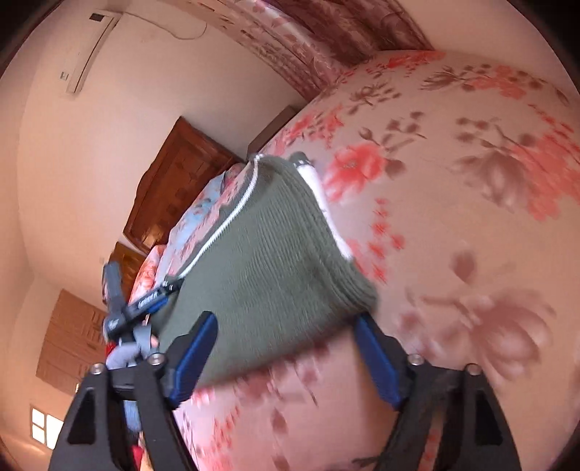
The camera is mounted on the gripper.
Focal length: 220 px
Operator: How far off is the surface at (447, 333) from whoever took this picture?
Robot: The estimated depth of the surface at (447, 333) from the camera is 3.2 in.
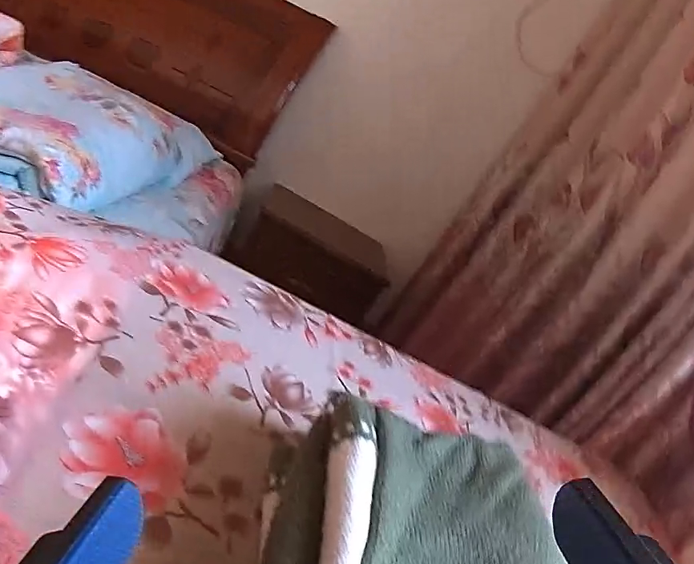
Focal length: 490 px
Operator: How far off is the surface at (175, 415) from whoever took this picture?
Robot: The estimated depth of the surface at (175, 415) from the camera is 11.9 in.
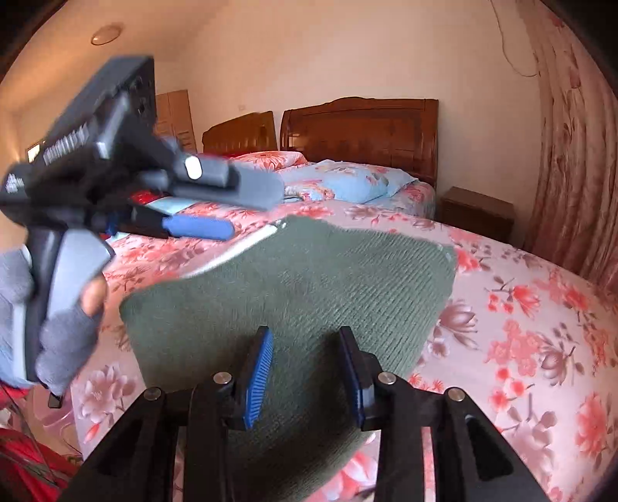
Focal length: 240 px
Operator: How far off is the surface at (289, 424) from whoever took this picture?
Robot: The estimated depth of the surface at (289, 424) from the camera is 3.7 in.
